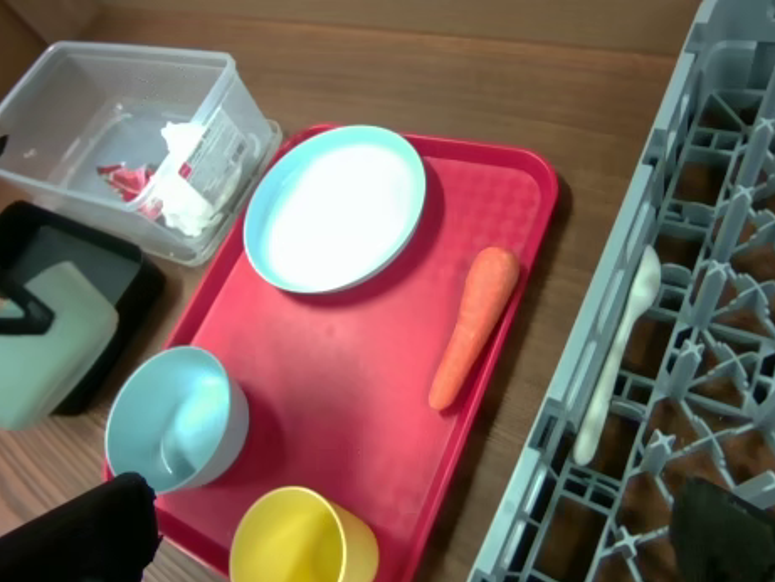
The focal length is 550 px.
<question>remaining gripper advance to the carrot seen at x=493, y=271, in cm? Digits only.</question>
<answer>30.8</answer>
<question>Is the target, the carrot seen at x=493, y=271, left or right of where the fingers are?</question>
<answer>right</answer>
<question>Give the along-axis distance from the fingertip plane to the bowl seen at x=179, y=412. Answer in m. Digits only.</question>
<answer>0.313</answer>
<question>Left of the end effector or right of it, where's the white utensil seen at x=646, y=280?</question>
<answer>right</answer>
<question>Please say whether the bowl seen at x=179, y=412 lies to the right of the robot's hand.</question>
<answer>no</answer>
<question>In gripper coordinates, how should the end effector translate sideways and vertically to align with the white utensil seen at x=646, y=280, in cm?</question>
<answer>right: 15.6; down: 6.7</answer>
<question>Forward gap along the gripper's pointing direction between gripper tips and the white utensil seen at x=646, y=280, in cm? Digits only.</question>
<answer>26.7</answer>
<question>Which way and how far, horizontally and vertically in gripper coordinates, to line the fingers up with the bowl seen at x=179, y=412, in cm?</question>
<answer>left: 20.2; down: 21.0</answer>
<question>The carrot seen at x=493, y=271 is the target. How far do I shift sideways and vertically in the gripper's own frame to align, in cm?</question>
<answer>right: 5.9; down: 7.8</answer>
